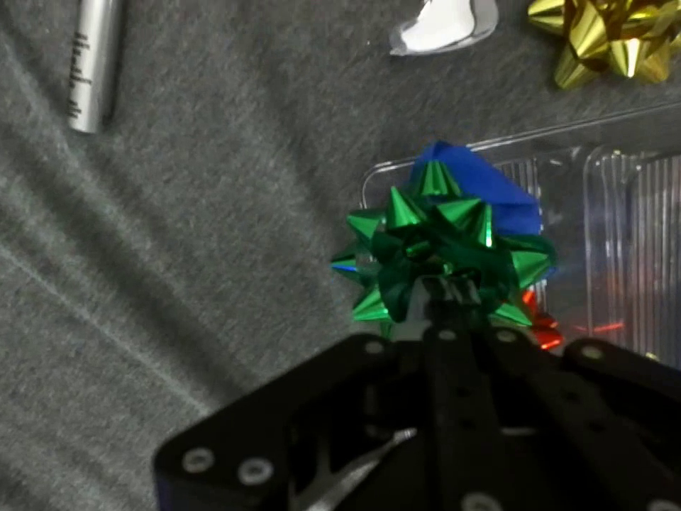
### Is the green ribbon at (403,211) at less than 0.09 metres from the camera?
No.

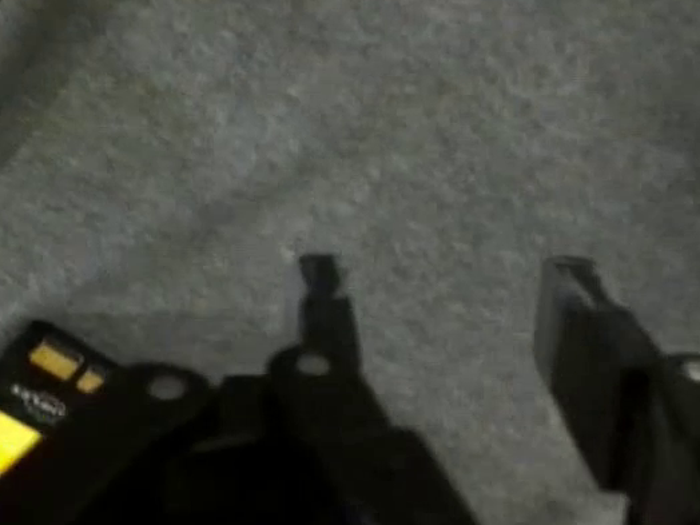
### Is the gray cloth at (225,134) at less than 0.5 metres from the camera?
Yes.

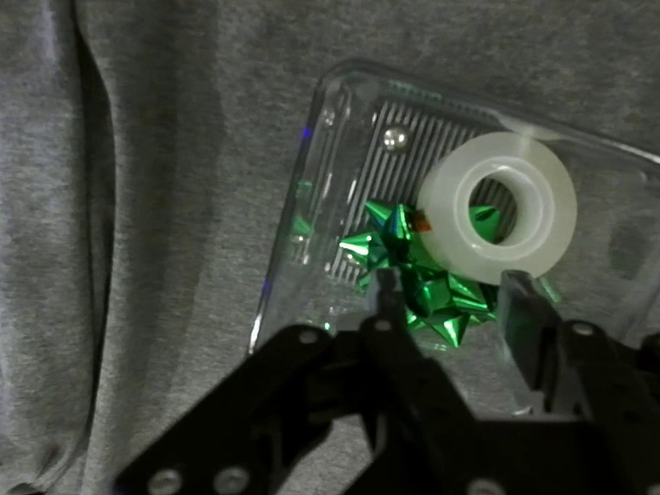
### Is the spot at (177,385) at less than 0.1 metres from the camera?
No.

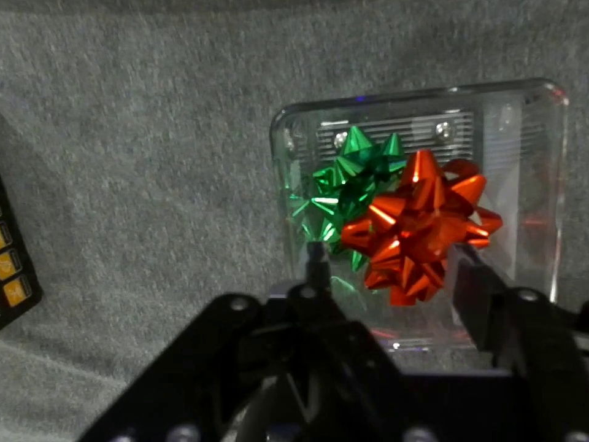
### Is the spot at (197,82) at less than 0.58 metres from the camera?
Yes.

